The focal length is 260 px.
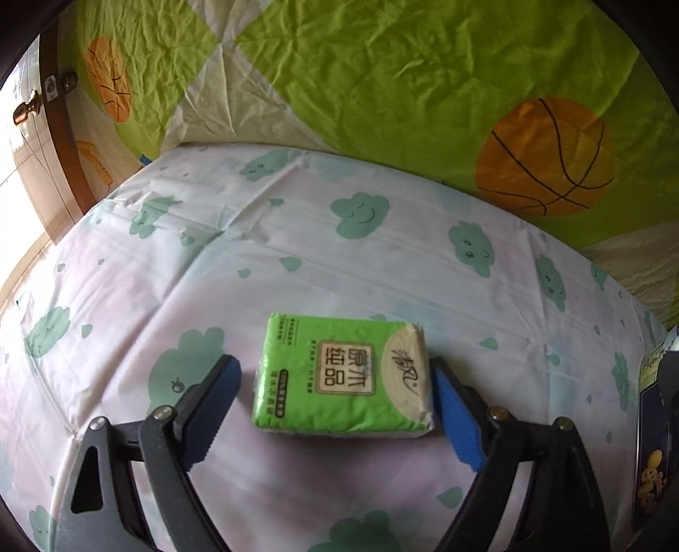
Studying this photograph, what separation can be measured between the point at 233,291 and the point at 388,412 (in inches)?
4.18

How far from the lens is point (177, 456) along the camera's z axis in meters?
0.052

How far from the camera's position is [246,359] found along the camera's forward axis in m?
0.120

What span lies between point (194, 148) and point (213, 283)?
9.89 inches

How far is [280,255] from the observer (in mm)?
164

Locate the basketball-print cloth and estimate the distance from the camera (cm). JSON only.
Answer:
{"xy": [425, 85], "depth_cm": 14.5}

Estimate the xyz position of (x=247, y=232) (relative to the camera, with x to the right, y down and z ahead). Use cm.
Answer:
(-6.0, -4.1, 17.5)

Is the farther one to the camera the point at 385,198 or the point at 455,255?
the point at 385,198

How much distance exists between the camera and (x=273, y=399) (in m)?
0.086

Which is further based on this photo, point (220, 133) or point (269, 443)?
point (220, 133)

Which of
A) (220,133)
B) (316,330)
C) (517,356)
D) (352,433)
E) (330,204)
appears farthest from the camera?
(220,133)

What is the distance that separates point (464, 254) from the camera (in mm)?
182

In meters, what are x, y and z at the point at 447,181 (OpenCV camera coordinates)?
(0.114, -0.107, 0.220)

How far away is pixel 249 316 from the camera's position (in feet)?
0.441

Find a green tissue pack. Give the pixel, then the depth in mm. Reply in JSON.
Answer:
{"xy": [342, 378], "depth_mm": 92}

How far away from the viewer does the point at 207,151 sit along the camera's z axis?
10.40 inches

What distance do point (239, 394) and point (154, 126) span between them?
0.365 m

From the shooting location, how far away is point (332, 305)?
14.4 cm

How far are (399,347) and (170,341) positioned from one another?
0.116m
